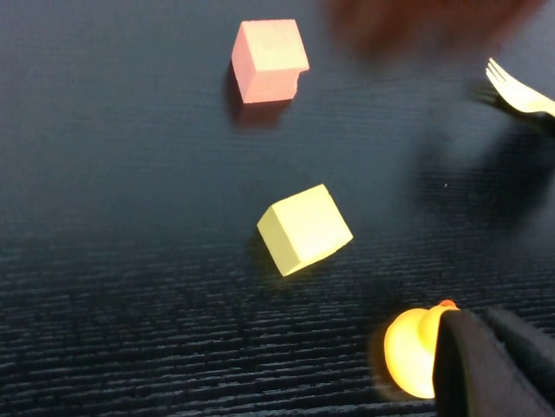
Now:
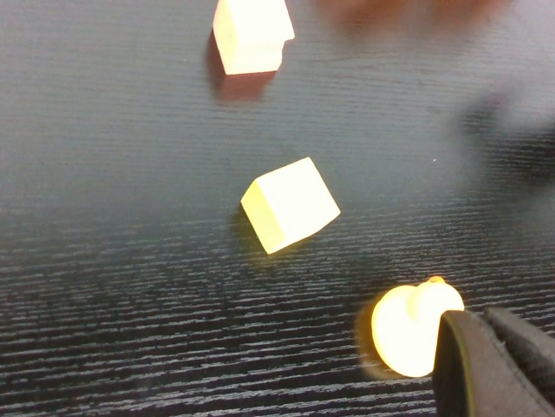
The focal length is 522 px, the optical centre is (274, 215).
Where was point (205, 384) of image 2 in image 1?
[222, 403]
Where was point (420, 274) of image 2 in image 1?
[431, 298]
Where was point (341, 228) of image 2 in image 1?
[354, 252]
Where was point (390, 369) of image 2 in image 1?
[402, 391]
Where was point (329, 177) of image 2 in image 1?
[343, 202]
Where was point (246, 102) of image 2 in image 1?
[262, 130]
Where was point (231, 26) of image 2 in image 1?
[248, 59]
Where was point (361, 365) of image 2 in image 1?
[373, 386]
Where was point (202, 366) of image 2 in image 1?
[219, 385]
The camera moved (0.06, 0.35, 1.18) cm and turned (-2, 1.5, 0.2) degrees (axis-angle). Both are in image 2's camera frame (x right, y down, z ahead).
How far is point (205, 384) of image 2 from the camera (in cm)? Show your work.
Same point in image 1: (222, 403)
Lens distortion: small
Without the rotation = (222, 403) rotated by (2, -1.5, -0.2) degrees = (209, 383)
Shift in x = 209 - 205 = 4 px, too small to triangulate
Estimated depth ≈ 27.2 cm
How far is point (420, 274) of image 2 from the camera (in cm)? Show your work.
Same point in image 1: (431, 298)
Lens distortion: small
Without the rotation = (431, 298) rotated by (2, -1.5, -0.2) degrees = (416, 278)
Shift in x = 416 - 420 = -4 px, too small to triangulate
Estimated depth ≈ 33.4 cm
